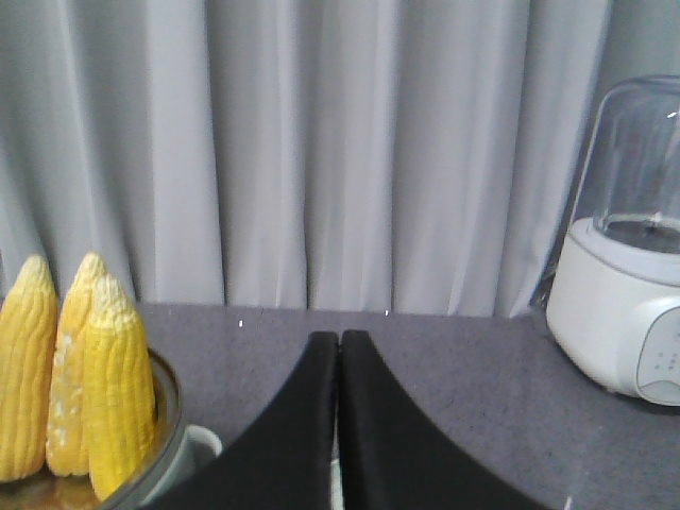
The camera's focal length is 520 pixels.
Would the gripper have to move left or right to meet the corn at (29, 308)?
left
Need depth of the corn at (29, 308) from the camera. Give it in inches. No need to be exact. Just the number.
17
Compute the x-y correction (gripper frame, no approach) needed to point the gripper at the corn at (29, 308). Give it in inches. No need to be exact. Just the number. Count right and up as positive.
(-10, -5)
